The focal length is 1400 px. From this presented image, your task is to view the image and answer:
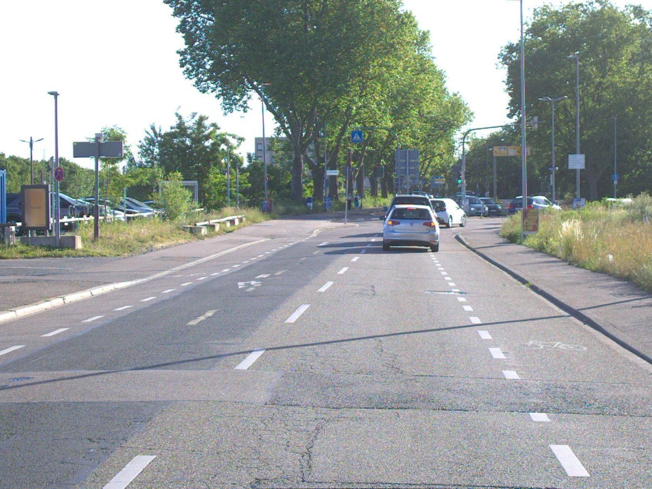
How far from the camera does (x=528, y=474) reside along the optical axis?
7.74 meters

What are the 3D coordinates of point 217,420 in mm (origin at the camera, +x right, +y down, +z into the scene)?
(-732, 1176, 9420)

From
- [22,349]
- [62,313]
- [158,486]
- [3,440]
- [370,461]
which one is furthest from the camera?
[62,313]

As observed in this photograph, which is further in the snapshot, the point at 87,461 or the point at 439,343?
the point at 439,343

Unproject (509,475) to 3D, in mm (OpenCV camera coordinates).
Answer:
(1020, 1274, 7730)

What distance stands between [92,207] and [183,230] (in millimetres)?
3282

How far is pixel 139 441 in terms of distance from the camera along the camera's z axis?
8.79 m

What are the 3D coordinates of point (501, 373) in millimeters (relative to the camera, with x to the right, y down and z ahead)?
(1545, 1127, 12291)

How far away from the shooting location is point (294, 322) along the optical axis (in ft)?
52.8

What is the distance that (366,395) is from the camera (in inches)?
421

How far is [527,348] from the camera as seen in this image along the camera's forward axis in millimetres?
14168

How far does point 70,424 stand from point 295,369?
3.30 m

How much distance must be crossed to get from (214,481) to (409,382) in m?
4.06

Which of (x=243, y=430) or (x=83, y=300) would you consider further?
(x=83, y=300)

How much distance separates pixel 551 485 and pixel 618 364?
577 cm

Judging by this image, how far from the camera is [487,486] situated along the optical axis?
739 centimetres

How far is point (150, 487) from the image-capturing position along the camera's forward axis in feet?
23.9

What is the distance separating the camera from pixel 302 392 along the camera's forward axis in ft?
35.5

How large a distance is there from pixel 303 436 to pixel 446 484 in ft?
5.25

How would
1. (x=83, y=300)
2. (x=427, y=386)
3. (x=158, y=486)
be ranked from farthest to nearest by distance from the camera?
(x=83, y=300) > (x=427, y=386) > (x=158, y=486)

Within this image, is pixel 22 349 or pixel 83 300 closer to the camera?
pixel 22 349

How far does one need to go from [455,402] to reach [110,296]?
12523 millimetres

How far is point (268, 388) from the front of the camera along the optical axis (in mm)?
11023
